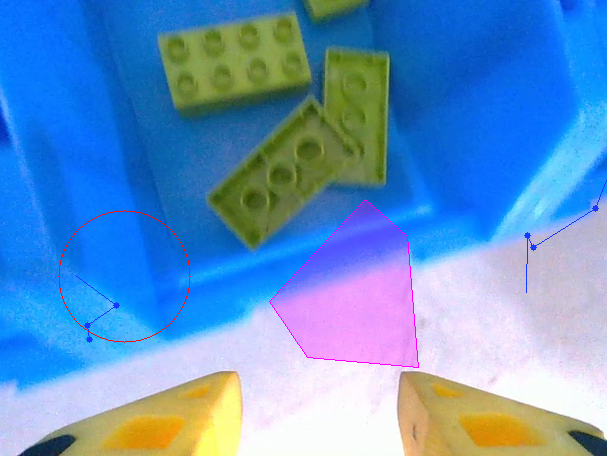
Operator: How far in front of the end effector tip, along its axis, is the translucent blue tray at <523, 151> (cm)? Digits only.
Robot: 5.6
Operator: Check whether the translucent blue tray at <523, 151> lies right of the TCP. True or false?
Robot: True.
